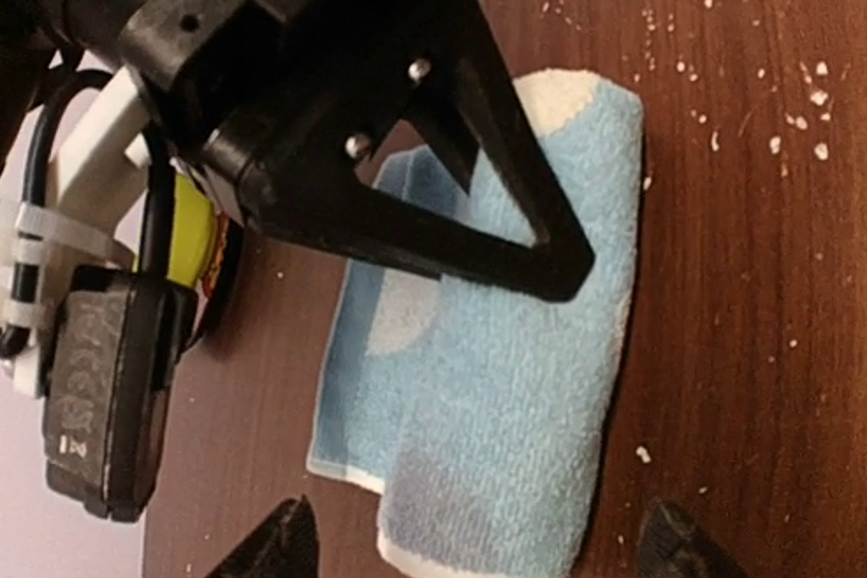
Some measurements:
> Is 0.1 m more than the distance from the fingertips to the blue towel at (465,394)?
Yes
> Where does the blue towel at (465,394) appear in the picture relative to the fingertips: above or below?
Above
